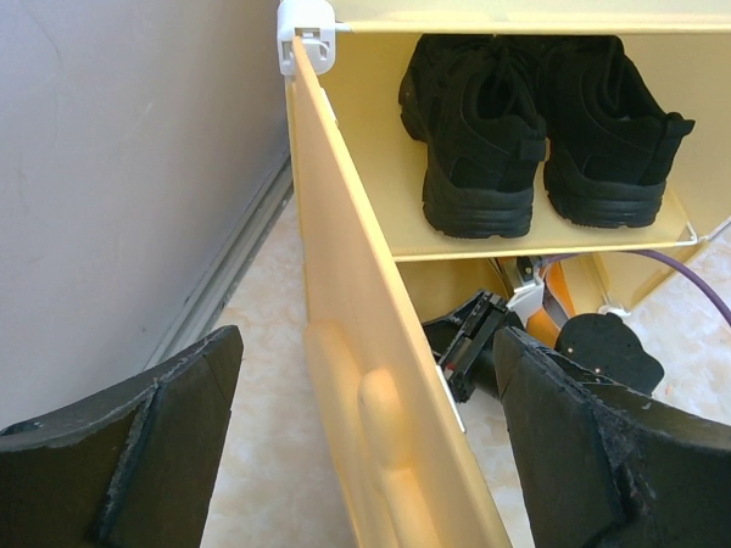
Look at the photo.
range to the spot at (584, 217)	410 millimetres
camera depth of the spot at (663, 166)	370 millimetres
the spot at (513, 197) distance from viewpoint	368 millimetres
direct distance the spot at (513, 197)–the spot at (584, 217)	87 millimetres
